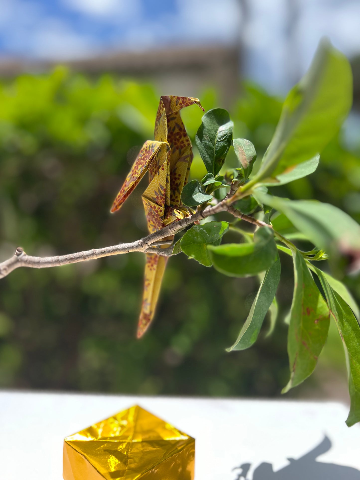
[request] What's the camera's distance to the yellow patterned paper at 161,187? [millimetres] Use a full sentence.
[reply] The yellow patterned paper at 161,187 is at a depth of 242 millimetres.
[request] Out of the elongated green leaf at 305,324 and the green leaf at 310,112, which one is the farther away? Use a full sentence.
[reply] Of the elongated green leaf at 305,324 and the green leaf at 310,112, the one farther from the camera is the elongated green leaf.
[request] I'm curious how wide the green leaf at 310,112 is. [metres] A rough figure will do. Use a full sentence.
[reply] Measured across, the green leaf at 310,112 comes to 0.02 metres.
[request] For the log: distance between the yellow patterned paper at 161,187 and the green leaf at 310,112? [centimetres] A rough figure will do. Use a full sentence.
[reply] Measured in 3D, the distance from the yellow patterned paper at 161,187 to the green leaf at 310,112 is 9 centimetres.
